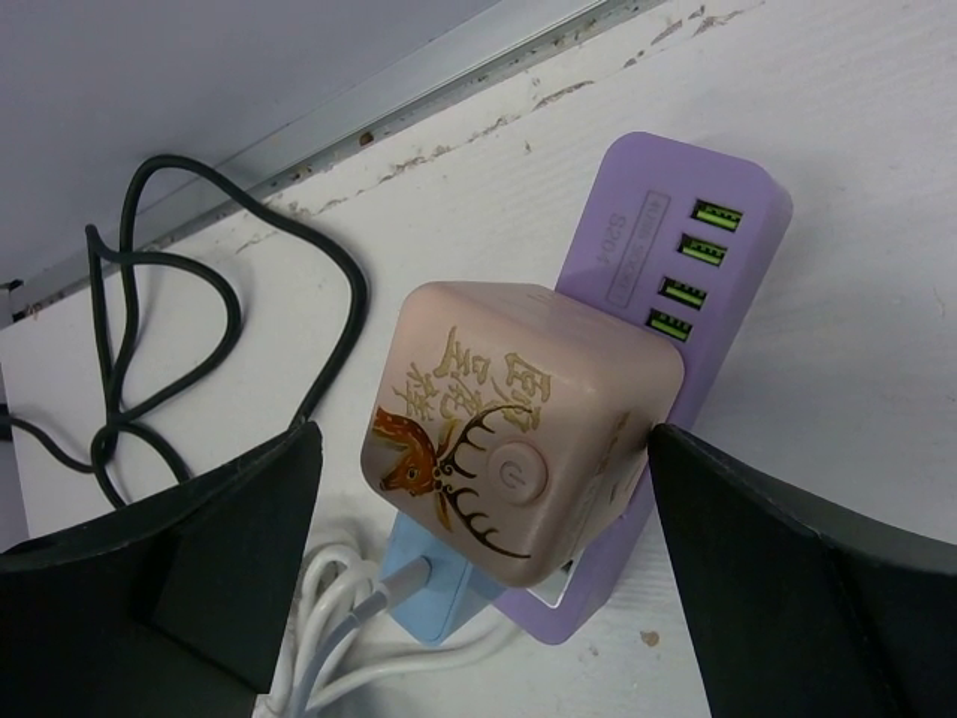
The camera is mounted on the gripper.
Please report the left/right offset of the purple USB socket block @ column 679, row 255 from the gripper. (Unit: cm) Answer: Should be 5 centimeters right.
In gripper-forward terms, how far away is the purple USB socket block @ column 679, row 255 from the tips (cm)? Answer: Close to 4 centimeters.
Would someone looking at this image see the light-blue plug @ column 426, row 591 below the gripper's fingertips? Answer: Yes.
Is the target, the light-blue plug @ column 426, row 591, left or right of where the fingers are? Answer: Left.
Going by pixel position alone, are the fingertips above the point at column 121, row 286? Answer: No.
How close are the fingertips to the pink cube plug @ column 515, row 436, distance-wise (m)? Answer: It's 0.03 meters.
